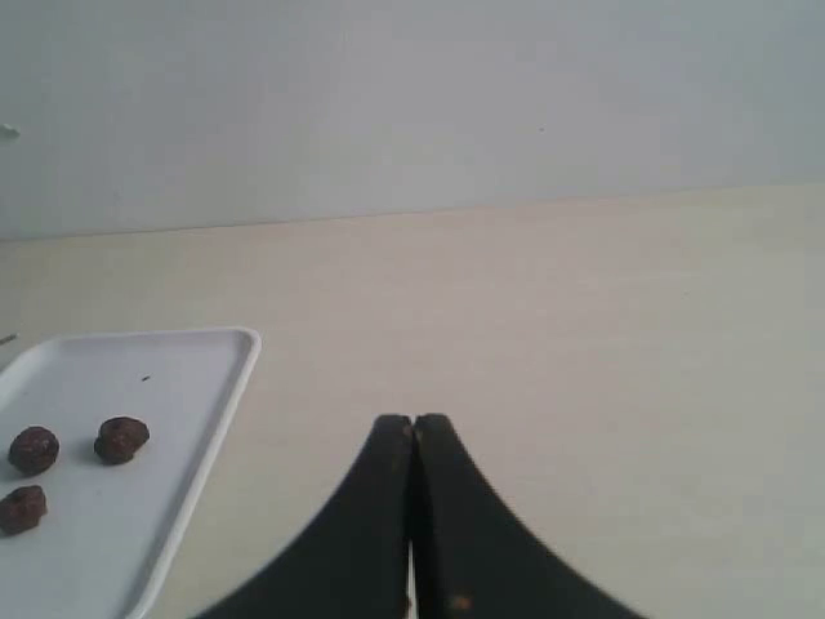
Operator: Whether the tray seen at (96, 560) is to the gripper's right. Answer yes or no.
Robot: No.
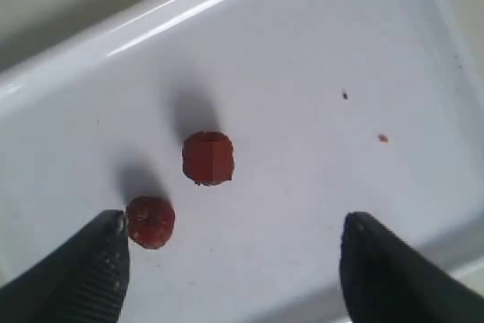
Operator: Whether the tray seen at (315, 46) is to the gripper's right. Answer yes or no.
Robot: Yes.
